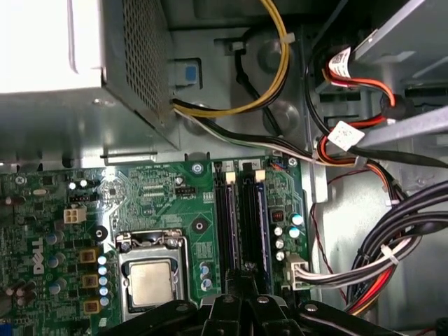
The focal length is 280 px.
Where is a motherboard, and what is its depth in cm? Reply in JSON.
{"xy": [106, 244], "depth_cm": 20.6}
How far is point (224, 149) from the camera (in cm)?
22.2
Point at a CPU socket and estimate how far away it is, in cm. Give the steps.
Position in the image: (152, 257)
Opposite edges: (120, 277), (188, 270)
Size in the image = √((188 − 120)² + (277 − 270)²) = 68 px
True size ≈ 5.0 cm
Depth = focal length × true size ÷ size in the image = 280 × 5.0 ÷ 68 = 20.6 cm
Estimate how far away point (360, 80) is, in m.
0.149
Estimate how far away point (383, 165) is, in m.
0.196
